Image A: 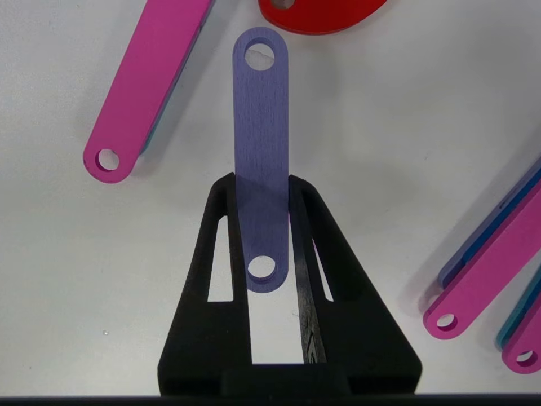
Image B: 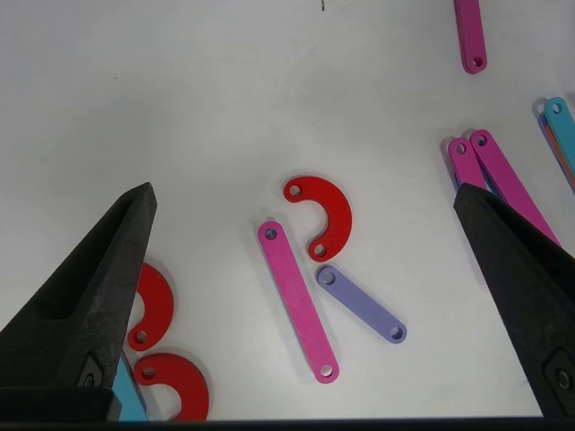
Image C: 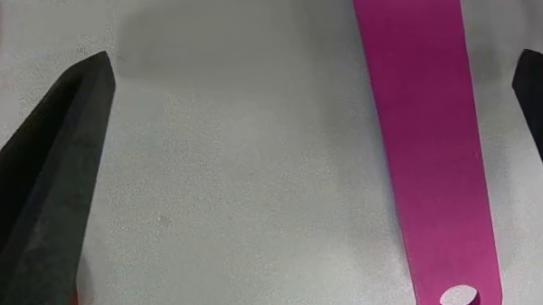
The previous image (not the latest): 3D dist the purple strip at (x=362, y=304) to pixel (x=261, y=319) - 3 inches.
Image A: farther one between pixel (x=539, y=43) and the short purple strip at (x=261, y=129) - Pixel (x=539, y=43).
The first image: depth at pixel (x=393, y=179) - 7 inches.
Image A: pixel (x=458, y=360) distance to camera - 8 inches.
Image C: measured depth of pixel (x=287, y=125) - 5 inches.
